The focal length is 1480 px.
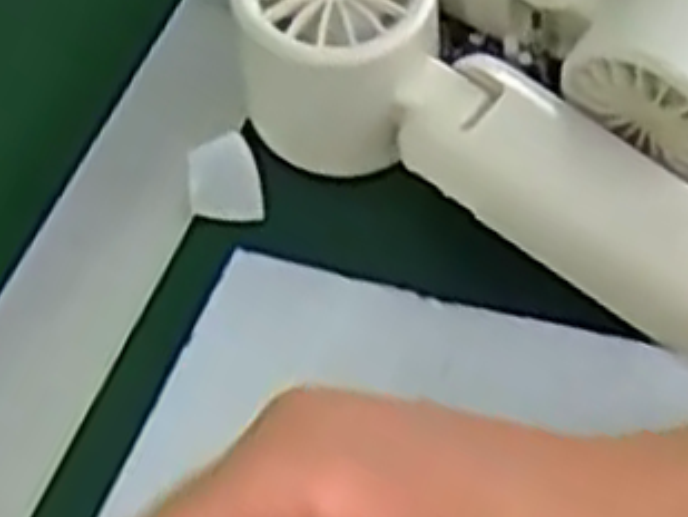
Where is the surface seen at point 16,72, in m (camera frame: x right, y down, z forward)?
(-0.174, -0.099, 0.856)

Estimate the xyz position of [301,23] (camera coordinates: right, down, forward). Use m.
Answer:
(-0.010, -0.062, 0.406)

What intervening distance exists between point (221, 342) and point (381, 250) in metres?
0.10

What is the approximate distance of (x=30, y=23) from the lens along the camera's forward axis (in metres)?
0.84

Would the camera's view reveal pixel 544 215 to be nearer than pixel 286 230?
Yes

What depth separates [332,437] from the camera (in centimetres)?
24.2

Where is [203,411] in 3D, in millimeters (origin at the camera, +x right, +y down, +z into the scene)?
(-45, 50, 496)

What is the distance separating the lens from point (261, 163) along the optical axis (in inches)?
17.45

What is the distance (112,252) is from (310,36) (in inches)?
3.51

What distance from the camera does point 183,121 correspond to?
46.0 cm

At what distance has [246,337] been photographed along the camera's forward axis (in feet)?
1.59

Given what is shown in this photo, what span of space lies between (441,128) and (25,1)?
0.48m

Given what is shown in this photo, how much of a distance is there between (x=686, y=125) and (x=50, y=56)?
1.718 feet

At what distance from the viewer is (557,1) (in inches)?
16.28

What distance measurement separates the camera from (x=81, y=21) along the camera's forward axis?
83.1 cm

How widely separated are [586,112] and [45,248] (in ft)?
0.53

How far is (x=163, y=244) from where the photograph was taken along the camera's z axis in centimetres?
43.7

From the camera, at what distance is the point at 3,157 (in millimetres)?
877

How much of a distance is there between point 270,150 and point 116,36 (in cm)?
40.9
